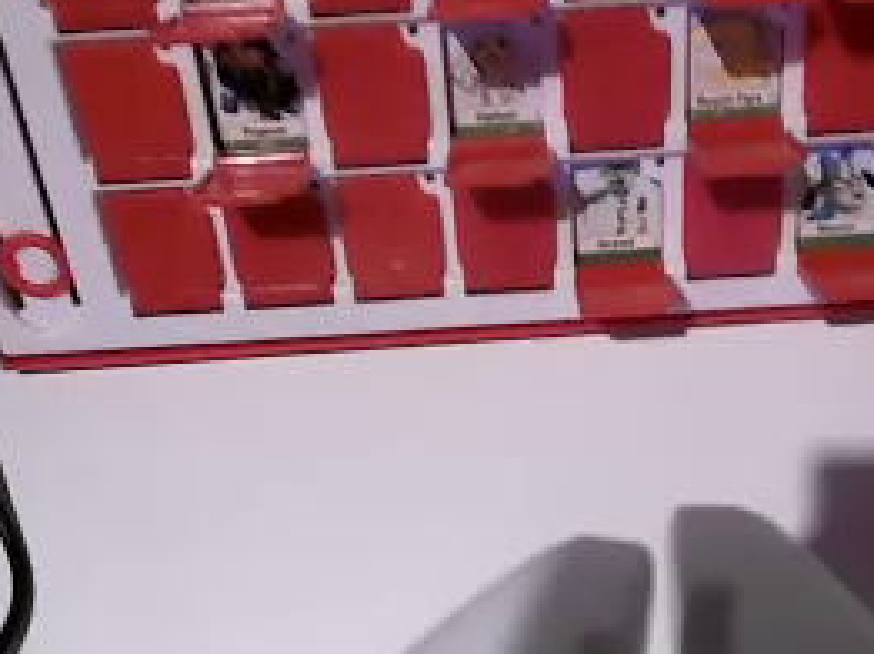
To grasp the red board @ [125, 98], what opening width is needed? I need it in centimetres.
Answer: 2.9
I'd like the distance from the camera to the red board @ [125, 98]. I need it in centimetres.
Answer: 30.2
